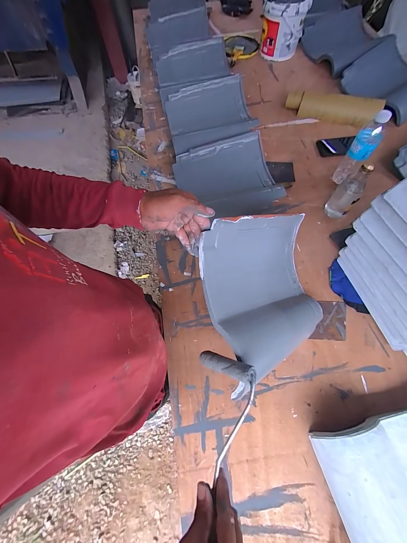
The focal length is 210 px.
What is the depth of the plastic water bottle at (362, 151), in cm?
62.8
